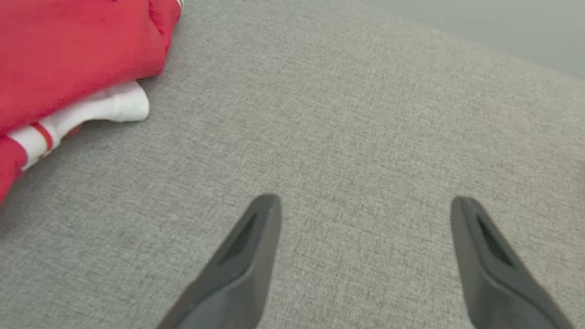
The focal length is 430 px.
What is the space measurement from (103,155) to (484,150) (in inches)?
7.86

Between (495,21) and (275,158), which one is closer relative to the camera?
(275,158)

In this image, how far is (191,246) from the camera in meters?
0.173

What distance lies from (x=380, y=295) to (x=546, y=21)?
0.628m

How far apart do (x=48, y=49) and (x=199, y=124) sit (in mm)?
71

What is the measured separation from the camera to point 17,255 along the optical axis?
0.164 meters

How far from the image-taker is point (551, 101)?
0.306 meters

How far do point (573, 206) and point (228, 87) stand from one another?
20.2 cm

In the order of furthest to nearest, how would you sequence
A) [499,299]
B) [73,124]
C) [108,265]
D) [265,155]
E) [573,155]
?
[573,155] > [265,155] > [73,124] > [108,265] > [499,299]

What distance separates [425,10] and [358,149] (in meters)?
0.534

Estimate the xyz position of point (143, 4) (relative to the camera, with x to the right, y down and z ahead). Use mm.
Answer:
(-82, -89, 253)

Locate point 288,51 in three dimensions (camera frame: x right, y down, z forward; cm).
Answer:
(-0.2, -7.6, 29.3)

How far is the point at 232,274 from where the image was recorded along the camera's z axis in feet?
0.268

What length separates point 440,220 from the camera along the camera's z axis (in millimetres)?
195

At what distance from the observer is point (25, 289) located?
15.6cm

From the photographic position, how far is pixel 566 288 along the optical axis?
0.175 metres

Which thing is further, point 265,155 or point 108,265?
point 265,155

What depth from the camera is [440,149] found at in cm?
23.4

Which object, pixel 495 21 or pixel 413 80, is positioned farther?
pixel 495 21

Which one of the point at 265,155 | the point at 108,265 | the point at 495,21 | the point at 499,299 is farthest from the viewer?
the point at 495,21

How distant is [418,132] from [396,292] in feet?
0.356

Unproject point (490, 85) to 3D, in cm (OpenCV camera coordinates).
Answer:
(14.6, -5.9, 30.5)

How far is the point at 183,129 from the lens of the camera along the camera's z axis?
22.0 centimetres
